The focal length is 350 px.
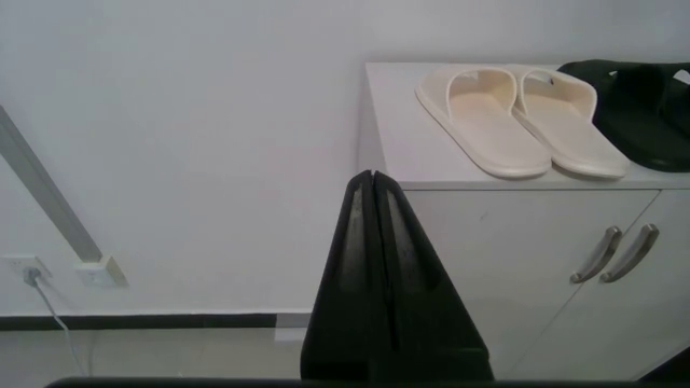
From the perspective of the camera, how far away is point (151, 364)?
0.977 meters

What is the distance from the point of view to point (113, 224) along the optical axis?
771 millimetres

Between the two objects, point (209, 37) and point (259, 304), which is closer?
point (209, 37)

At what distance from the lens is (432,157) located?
359 mm

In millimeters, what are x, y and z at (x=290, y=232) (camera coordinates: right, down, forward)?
(-120, 78, 813)

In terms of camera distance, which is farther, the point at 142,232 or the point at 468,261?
the point at 142,232

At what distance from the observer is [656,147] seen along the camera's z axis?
0.371m

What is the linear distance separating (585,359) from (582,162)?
51.0cm

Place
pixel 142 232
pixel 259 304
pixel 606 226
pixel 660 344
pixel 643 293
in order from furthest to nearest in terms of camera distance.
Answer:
1. pixel 259 304
2. pixel 142 232
3. pixel 660 344
4. pixel 643 293
5. pixel 606 226

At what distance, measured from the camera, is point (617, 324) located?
0.560 meters

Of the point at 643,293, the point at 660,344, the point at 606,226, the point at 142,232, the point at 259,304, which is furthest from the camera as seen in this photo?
the point at 259,304

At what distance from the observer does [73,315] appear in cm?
98.0

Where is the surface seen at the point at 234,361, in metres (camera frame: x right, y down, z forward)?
(-0.309, 0.468, 0.998)

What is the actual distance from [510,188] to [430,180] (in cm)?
8.5

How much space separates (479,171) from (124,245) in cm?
80.9

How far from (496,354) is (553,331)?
4.29 inches

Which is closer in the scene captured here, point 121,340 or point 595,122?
point 595,122

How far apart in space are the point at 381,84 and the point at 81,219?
0.707 m

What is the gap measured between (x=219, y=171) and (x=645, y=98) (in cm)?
68.5

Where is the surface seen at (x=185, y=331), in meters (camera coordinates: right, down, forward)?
(-0.468, 0.398, 1.040)

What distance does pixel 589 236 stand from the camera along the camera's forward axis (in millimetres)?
406

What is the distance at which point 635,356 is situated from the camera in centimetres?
64.9

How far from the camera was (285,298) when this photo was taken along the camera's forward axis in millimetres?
989
